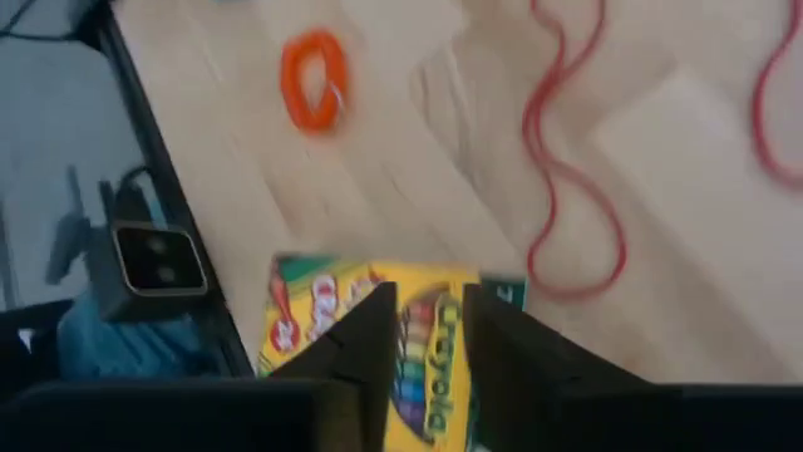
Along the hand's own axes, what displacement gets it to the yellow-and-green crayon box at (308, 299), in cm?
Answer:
left by 4.5 cm, down by 2.5 cm and forward by 4.2 cm
